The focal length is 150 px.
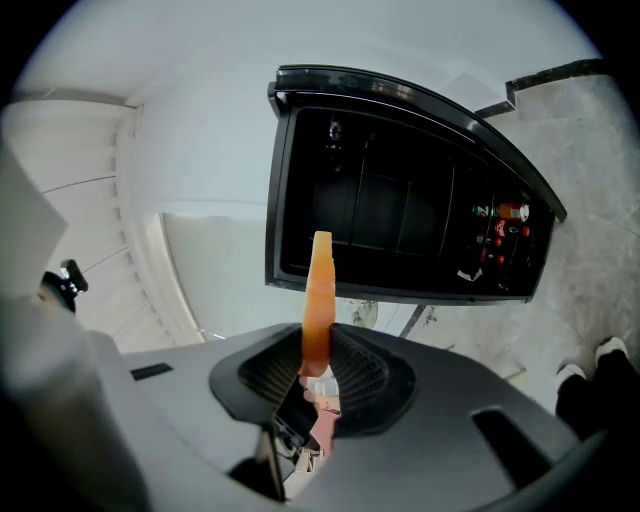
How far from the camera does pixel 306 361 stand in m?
0.10

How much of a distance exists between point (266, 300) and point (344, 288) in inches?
49.86

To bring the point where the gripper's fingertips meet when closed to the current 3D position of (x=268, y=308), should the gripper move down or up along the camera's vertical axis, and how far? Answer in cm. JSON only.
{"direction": "down", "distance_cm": 51.4}

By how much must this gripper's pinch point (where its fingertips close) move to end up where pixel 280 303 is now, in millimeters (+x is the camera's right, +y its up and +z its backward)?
(-357, -442, -1254)

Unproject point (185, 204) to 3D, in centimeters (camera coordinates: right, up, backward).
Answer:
(-95.5, 33.6, -84.5)

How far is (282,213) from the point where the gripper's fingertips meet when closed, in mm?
205

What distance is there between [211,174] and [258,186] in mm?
343

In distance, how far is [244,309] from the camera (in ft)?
4.71

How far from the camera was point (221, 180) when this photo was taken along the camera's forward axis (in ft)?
2.53

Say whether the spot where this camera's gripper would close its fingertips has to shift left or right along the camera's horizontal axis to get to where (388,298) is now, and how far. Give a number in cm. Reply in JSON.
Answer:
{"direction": "right", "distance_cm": 15.2}

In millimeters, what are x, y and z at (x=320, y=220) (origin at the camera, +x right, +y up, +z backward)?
(6, 118, -566)

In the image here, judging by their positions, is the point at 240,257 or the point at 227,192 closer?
the point at 227,192

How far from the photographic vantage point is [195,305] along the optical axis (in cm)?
152.8

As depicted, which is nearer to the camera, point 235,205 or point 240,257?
point 235,205

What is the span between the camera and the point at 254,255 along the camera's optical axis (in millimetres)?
1178

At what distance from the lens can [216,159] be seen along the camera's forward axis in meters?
0.72

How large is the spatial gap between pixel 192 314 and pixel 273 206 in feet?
7.62

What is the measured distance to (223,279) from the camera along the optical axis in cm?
130.6

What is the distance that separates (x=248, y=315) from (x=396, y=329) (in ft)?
4.85

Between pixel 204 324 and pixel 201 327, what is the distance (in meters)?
0.16

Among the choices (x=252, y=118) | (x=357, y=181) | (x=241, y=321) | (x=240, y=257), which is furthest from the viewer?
(x=241, y=321)

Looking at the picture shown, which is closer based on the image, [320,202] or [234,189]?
[320,202]

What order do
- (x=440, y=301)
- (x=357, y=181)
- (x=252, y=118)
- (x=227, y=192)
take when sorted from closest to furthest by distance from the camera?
(x=440, y=301) → (x=357, y=181) → (x=252, y=118) → (x=227, y=192)

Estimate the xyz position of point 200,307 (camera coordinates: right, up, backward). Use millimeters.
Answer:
(-1470, -699, -1526)

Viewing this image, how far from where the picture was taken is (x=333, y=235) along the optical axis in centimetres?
57.3

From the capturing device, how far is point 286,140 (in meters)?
0.23

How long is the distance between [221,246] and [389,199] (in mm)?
1291
